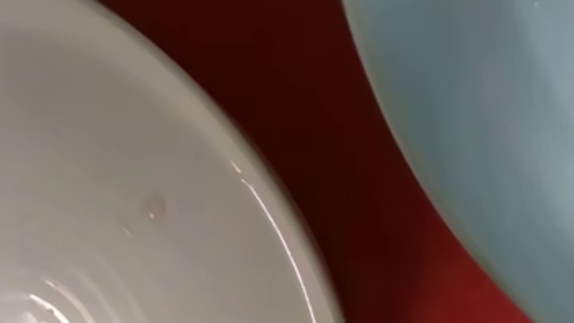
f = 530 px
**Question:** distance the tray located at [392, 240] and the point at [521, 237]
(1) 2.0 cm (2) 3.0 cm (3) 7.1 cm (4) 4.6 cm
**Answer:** (2)

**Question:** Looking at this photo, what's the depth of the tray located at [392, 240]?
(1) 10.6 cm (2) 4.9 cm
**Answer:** (1)

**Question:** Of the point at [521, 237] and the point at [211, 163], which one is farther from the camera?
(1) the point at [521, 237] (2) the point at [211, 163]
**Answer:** (2)

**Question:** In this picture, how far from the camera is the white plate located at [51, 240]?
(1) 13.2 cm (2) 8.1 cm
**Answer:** (1)

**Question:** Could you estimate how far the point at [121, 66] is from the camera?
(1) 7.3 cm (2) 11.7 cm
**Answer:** (2)

